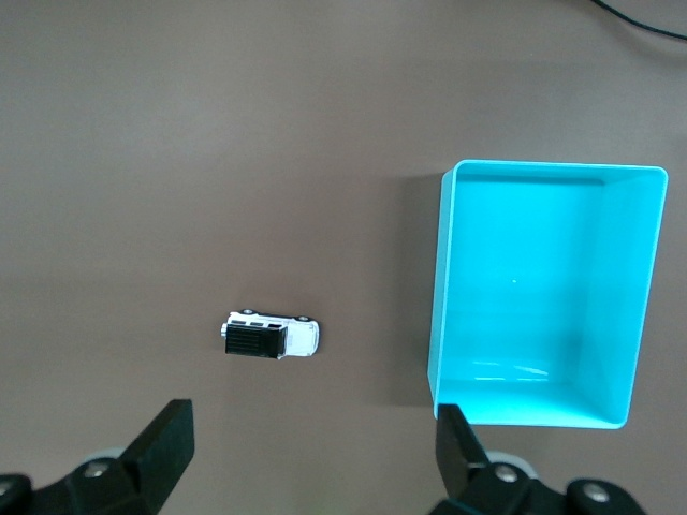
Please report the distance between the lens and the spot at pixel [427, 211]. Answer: about 56.7 cm
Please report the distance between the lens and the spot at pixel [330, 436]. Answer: about 62.7 cm
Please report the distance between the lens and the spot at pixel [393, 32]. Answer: about 52.6 cm
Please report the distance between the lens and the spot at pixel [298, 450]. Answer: about 63.2 cm
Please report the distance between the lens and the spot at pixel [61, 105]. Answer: about 54.6 cm
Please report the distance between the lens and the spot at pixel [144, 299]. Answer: about 59.2 cm
